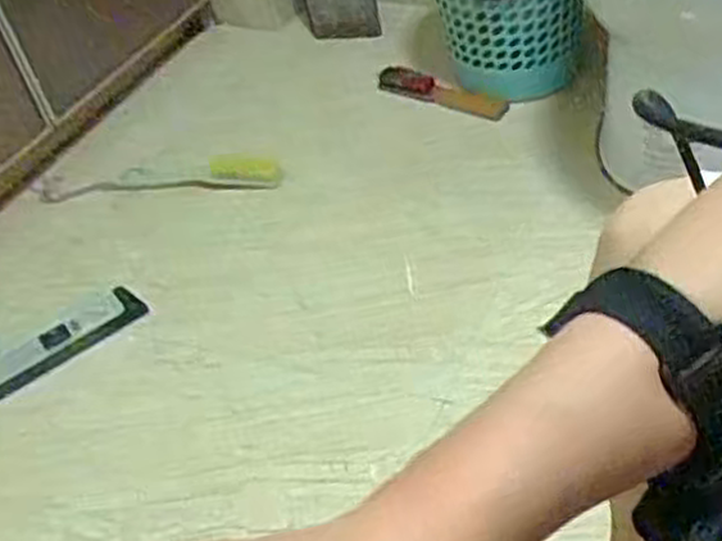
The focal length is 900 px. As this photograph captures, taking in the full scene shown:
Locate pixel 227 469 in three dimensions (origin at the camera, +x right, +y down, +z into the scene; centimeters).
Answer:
(-12.1, 19.2, 93.5)

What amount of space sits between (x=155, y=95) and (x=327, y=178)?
0.978 ft

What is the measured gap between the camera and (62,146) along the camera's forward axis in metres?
1.346

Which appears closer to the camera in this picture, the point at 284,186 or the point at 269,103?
the point at 284,186

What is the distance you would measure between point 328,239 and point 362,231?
1.63 inches

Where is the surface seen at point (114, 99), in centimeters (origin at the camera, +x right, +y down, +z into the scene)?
(-33.0, -24.1, 136.3)

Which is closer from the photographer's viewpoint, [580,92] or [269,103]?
[580,92]

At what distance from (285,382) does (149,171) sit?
42.4cm

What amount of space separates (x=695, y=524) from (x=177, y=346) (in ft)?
2.728

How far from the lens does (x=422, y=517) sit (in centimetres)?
25.7

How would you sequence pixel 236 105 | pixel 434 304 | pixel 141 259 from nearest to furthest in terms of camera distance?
1. pixel 434 304
2. pixel 141 259
3. pixel 236 105

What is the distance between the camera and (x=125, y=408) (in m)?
1.016

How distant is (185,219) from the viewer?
1213 millimetres

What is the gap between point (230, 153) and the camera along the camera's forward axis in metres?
1.309

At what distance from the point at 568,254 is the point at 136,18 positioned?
2.631ft

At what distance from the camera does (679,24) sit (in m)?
1.052

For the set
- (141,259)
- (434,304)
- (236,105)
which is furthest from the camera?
(236,105)

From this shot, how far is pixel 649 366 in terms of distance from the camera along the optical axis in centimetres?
27.0

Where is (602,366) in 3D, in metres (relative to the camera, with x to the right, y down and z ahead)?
(0.074, 0.030, 0.271)

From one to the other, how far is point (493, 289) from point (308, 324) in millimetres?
211

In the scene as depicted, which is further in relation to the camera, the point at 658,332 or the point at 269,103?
the point at 269,103

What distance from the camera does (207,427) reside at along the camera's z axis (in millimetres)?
978

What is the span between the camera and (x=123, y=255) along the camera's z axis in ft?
3.812
